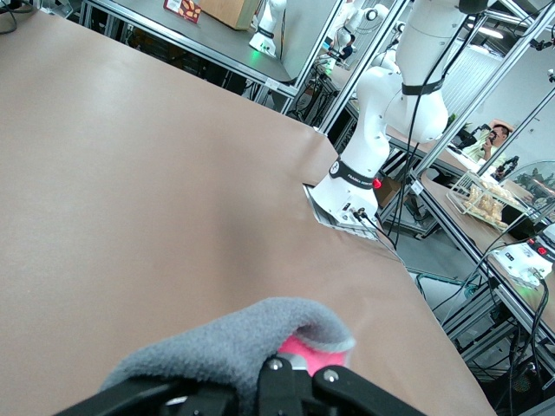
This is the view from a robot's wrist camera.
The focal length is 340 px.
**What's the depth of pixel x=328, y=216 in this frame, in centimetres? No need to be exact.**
97 centimeters

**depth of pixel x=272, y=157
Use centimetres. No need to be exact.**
111 centimeters

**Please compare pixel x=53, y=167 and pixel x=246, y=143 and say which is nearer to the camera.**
Pixel x=53, y=167

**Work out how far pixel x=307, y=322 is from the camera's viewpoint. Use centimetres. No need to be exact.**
14 centimeters

